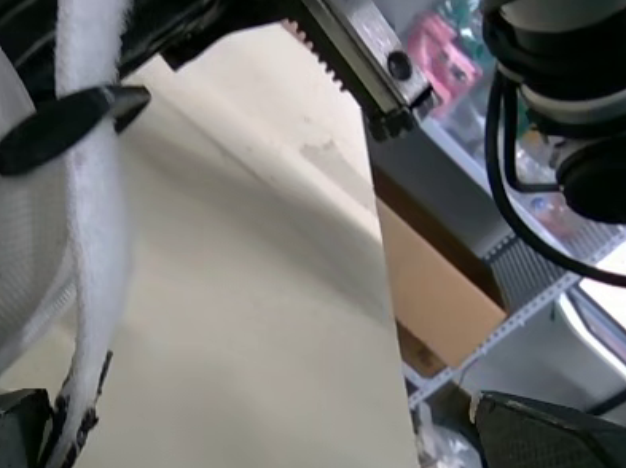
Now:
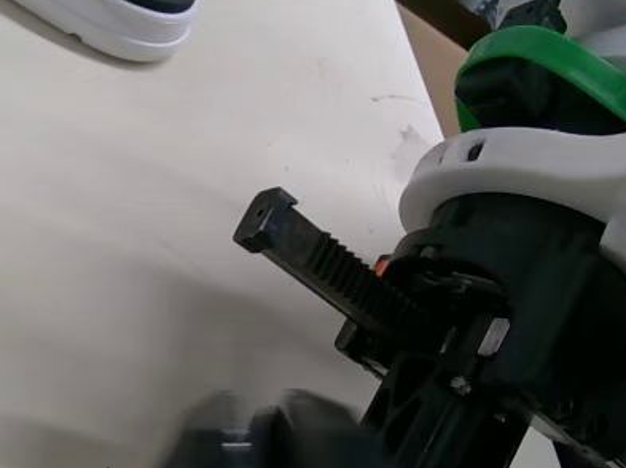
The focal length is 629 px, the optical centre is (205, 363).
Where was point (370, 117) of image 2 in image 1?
[297, 125]
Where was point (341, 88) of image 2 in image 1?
[276, 99]
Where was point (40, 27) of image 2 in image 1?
out of view
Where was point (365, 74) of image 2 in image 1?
[307, 111]
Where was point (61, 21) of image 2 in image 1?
out of view
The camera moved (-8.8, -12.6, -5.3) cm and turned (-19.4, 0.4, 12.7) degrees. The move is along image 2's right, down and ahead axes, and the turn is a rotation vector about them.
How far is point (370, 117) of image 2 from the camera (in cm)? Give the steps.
Match in image 1: (297, 125)
Lens distortion: small
Without the rotation = (297, 125) rotated by (19.4, -0.4, -12.7) degrees = (219, -184)
Disparity in y = -184 - 117 = -301 px
Pixels from centre = -184 - 363 = -547 px
Depth = (focal length * move down - pixels from centre * move ahead) / disparity = (629 * (-12.6) - (-547) * (-5.3)) / (-301) = (-7925.4 - 2899.1) / (-301) = -10824.5 / (-301) = 36.0 cm
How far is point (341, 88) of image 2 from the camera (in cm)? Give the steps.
Match in image 1: (276, 99)
Lens distortion: small
Without the rotation = (276, 99) rotated by (19.4, -0.4, -12.7) degrees = (186, -217)
Disparity in y = -217 - 88 = -305 px
Pixels from centre = -217 - 363 = -580 px
Depth = (focal length * move down - pixels from centre * move ahead) / disparity = (629 * (-12.6) - (-580) * (-5.3)) / (-305) = (-7925.4 - 3074) / (-305) = -10999.4 / (-305) = 36.1 cm
